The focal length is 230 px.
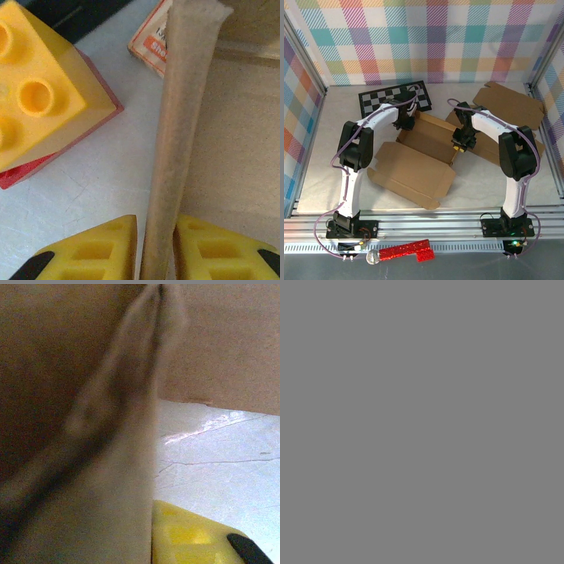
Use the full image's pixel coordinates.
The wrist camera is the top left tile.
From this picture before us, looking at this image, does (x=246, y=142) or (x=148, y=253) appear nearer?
(x=148, y=253)

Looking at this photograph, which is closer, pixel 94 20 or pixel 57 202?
pixel 94 20

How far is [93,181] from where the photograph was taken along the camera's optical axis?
0.396 ft

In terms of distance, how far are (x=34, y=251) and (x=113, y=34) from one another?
0.401ft

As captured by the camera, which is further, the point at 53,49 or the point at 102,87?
the point at 102,87

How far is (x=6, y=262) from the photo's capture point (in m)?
0.131

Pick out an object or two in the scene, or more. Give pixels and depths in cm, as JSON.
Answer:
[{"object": "red block", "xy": [22, 173], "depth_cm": 10.5}, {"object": "yellow block", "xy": [22, 88], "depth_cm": 5.5}]

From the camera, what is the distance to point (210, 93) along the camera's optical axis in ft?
0.352

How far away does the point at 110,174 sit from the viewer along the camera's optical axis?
119 mm

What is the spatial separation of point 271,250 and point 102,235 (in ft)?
0.164

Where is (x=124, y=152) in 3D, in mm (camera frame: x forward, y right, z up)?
(117, -8, -6)

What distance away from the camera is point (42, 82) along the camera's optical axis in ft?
0.180

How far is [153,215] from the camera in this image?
0.062 m

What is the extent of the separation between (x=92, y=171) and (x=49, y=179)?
2.3 centimetres

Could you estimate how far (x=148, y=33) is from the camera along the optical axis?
0.096 meters

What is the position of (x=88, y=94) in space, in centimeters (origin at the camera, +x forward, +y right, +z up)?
(6.9, -1.5, 1.3)

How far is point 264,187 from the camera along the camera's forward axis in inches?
4.49

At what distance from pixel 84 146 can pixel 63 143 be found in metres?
0.031
